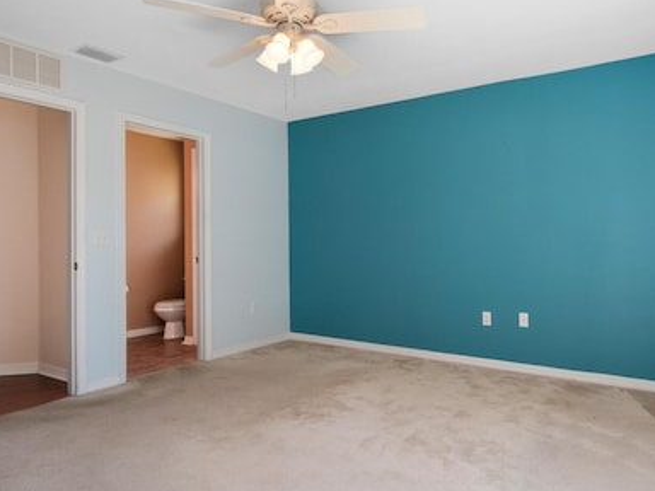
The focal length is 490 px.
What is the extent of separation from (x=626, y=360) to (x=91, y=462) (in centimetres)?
348

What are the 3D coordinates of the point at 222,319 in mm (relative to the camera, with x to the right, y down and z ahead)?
(-966, 686, 4626)

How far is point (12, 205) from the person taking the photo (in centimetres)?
427

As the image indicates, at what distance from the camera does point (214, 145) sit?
455 cm

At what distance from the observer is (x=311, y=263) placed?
17.2ft

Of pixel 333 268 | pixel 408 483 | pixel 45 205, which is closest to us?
pixel 408 483

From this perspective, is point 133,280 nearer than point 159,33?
No

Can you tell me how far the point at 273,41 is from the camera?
2.31 metres

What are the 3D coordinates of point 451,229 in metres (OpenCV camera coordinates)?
(1.10, -0.15, 4.27)

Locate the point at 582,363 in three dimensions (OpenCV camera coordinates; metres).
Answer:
(1.95, 0.90, 3.65)

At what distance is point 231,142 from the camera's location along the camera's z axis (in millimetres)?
4715

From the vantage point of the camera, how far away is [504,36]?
10.0ft

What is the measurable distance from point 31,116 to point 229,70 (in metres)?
1.88

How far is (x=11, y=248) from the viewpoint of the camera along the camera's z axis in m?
4.28

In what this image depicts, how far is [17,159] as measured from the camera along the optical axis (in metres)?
4.26

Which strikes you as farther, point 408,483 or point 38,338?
point 38,338

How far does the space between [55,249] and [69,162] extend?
92 cm

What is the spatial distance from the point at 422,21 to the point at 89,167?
263 cm

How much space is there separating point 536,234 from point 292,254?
2.58 metres

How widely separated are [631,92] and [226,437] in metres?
3.55

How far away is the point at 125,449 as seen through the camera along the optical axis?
2.62 m

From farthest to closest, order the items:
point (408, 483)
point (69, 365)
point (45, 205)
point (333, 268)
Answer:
point (333, 268)
point (45, 205)
point (69, 365)
point (408, 483)

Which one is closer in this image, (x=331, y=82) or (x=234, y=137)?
(x=331, y=82)
